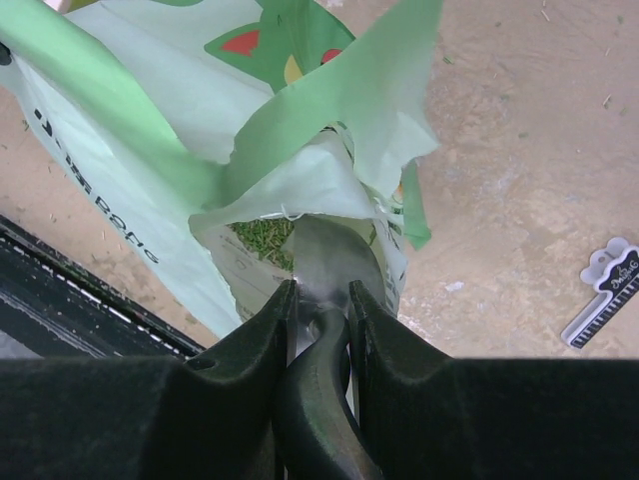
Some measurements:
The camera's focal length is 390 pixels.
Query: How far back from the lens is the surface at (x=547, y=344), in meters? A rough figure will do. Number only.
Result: 0.35
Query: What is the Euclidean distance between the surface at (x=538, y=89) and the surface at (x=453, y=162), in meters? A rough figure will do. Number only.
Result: 0.08
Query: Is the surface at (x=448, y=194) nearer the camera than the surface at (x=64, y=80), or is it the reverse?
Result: surface at (x=64, y=80)
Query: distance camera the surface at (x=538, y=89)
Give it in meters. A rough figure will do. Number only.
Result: 0.30
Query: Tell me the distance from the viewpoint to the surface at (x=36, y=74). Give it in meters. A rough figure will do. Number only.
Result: 0.11
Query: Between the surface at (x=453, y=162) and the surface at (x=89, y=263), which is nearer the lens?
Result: surface at (x=453, y=162)
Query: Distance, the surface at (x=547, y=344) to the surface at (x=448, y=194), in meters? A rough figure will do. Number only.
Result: 0.17
